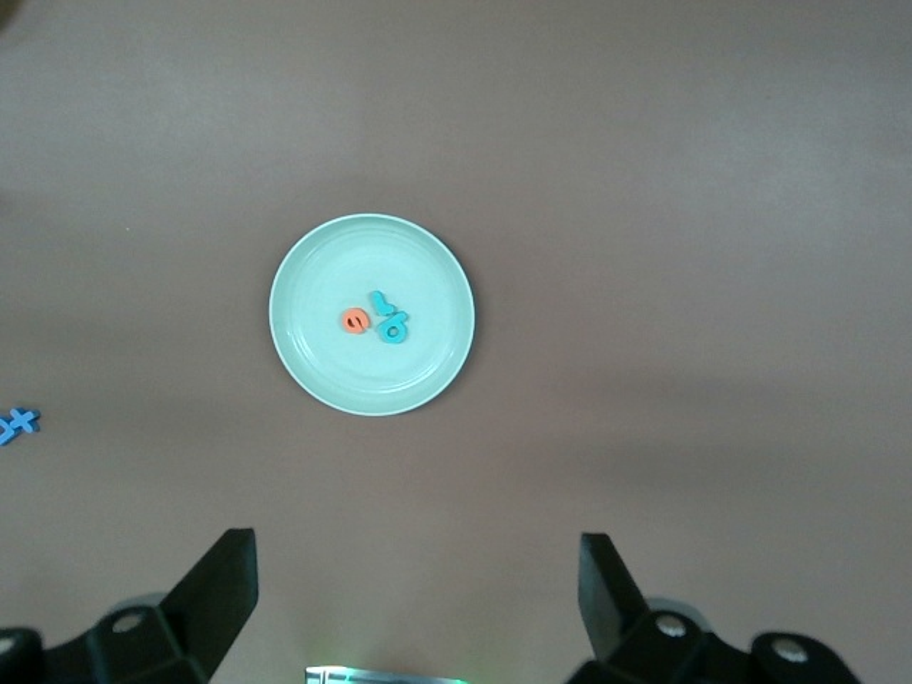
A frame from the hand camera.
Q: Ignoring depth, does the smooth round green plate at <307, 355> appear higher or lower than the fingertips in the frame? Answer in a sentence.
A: The smooth round green plate at <307, 355> is higher in the frame.
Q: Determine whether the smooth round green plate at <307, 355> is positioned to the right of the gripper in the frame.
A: no
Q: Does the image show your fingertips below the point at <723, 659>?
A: No.
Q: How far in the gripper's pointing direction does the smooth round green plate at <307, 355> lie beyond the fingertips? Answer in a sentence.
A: Along the tool axis, the smooth round green plate at <307, 355> sits beyond the tool tip by 396 mm.
